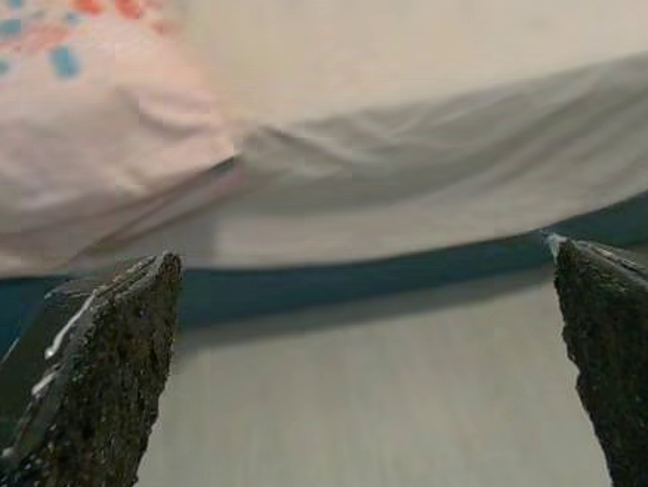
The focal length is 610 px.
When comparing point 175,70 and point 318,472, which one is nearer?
point 175,70

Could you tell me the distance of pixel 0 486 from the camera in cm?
5.7

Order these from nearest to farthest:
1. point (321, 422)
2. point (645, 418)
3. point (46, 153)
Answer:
point (645, 418)
point (46, 153)
point (321, 422)

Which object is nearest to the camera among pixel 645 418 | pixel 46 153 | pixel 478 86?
pixel 645 418

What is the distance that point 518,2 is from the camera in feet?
2.786

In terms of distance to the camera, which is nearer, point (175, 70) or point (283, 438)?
point (175, 70)

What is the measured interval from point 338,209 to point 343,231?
0.037 metres

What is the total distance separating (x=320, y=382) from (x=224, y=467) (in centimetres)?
18.0

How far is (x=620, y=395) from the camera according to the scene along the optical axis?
0.086 m

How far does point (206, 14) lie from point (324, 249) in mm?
393

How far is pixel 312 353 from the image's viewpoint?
0.953m

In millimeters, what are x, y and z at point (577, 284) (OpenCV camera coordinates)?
(41, 7, 99)

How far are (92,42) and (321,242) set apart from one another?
38.8 centimetres

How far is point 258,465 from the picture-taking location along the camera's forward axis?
843 millimetres

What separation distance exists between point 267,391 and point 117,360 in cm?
86.0

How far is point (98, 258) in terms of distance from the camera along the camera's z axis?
2.401 feet

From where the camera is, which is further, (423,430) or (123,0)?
(423,430)

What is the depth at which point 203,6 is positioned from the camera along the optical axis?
0.894 m

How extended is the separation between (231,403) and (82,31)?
551mm

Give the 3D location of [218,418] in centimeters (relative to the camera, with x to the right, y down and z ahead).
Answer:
(-15.4, 25.1, 88.6)

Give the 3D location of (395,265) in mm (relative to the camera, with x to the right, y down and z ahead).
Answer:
(111, 34, 956)

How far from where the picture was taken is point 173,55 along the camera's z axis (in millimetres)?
657

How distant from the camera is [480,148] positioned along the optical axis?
0.797m
